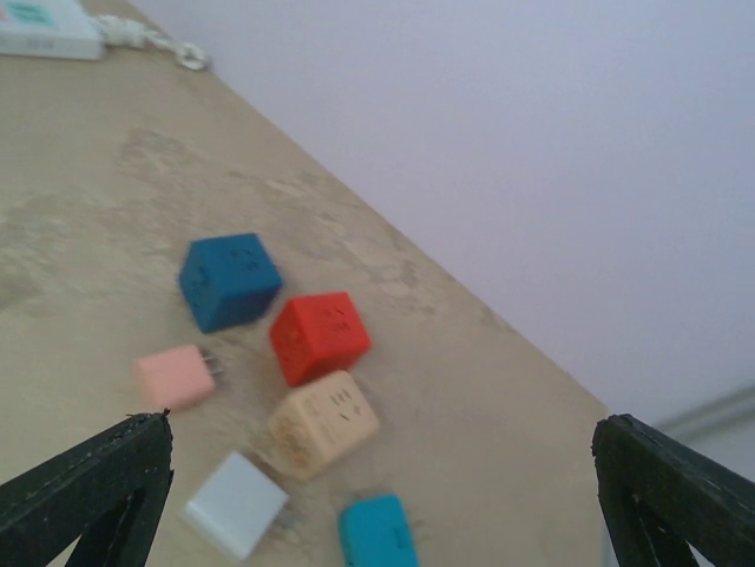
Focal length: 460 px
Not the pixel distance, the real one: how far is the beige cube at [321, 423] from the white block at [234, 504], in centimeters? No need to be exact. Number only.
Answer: 8
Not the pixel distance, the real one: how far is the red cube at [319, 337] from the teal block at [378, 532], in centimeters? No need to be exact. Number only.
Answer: 15
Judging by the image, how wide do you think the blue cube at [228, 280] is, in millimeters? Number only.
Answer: 83
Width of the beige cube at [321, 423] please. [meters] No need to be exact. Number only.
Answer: 0.07
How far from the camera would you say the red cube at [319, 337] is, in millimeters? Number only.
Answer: 375
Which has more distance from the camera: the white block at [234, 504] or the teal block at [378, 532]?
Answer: teal block
